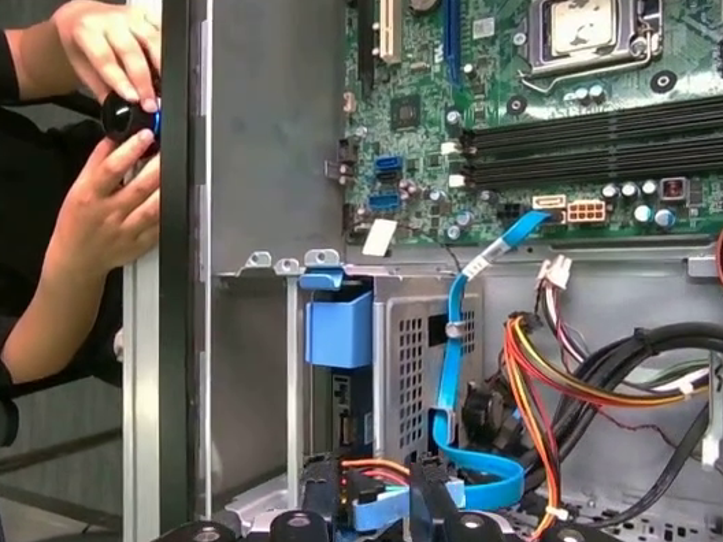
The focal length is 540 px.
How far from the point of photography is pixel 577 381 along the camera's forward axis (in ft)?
0.814

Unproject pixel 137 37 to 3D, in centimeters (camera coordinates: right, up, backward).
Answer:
(-19.8, 20.7, -46.8)

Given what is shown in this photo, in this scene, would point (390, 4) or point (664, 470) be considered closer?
point (664, 470)

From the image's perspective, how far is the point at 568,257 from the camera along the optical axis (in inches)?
12.56

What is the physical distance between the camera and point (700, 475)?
11.44 inches

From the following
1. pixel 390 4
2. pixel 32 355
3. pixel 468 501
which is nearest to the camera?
pixel 468 501

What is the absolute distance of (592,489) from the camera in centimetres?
31.8

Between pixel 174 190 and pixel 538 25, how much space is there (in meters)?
0.228

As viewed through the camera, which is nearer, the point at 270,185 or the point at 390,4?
the point at 270,185

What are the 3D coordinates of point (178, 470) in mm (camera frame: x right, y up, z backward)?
(-84, -92, -244)

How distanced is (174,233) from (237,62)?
0.114 metres

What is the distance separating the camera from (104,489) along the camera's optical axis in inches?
64.54

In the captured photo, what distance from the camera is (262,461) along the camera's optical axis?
30.1cm

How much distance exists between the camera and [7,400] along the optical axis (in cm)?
88.2

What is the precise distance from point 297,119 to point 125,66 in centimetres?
21.9

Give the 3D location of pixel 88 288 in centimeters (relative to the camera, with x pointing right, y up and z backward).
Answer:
(-28.3, -1.8, -54.6)

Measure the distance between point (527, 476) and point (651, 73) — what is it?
0.721 feet

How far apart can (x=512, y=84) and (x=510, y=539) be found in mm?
283

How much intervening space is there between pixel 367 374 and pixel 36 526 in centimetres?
79.3

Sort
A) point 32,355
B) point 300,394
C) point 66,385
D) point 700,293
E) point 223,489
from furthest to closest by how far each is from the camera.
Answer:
point 66,385 > point 32,355 > point 700,293 > point 223,489 > point 300,394

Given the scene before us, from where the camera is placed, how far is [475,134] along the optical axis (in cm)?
33.4

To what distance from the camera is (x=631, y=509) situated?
27.8 cm
